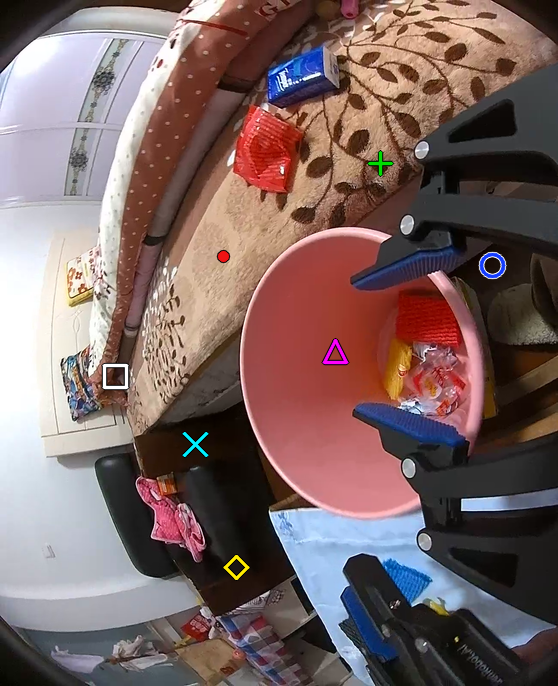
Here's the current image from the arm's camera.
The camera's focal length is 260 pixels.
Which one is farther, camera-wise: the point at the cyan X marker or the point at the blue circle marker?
point at the cyan X marker
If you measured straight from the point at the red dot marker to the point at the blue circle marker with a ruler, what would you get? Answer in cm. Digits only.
54.3
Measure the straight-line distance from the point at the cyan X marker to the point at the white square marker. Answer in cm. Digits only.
53.5
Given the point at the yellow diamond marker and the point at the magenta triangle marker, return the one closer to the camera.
point at the magenta triangle marker
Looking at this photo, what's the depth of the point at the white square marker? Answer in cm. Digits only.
108.2
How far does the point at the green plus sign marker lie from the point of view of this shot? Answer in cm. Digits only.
17.2
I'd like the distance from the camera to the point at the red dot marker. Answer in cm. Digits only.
32.0
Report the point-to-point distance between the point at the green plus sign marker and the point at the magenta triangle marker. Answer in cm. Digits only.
21.5
